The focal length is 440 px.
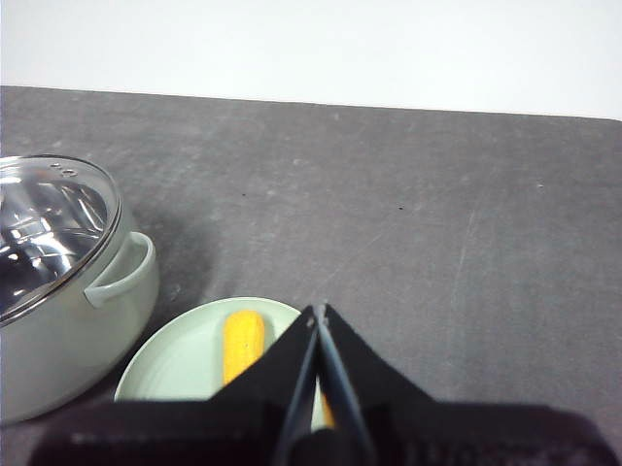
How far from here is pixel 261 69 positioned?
0.81 m

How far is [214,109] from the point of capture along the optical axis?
824mm

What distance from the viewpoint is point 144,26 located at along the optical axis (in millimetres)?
795

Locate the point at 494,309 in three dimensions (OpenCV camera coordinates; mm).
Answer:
(187, 83, 469)

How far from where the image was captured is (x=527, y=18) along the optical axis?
665 millimetres

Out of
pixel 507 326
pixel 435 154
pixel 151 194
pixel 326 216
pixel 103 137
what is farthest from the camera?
pixel 103 137

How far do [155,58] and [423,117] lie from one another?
1.677 ft

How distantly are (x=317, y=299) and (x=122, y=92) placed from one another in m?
0.67

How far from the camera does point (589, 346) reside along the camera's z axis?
43.3 centimetres

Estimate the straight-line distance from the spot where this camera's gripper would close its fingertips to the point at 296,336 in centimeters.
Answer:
2.9

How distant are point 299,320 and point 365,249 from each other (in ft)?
1.41

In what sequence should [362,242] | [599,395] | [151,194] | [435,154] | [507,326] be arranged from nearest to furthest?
[599,395], [507,326], [362,242], [151,194], [435,154]

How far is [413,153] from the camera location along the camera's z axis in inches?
27.11

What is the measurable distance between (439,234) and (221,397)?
1.664 feet

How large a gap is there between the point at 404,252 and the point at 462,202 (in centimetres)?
12.9

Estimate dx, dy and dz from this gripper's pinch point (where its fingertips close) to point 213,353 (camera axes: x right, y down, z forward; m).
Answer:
(-0.105, 0.096, 0.304)

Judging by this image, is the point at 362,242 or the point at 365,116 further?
the point at 365,116

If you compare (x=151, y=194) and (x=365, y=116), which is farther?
(x=365, y=116)

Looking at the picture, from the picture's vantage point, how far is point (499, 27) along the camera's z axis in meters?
0.68

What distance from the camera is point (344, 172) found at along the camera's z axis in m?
0.66

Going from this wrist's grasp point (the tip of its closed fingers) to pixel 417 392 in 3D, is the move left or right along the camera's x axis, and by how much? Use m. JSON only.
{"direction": "right", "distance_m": 0.019}

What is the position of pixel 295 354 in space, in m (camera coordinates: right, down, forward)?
(-0.005, 0.027, 0.096)

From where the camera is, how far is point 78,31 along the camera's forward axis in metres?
0.83

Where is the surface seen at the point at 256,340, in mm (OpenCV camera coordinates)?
(-59, 102, 411)

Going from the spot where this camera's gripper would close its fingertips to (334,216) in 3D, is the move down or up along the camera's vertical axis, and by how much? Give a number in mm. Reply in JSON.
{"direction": "up", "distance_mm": 46}

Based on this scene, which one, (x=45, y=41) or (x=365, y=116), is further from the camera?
(x=45, y=41)

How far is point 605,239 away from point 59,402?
2.013 feet
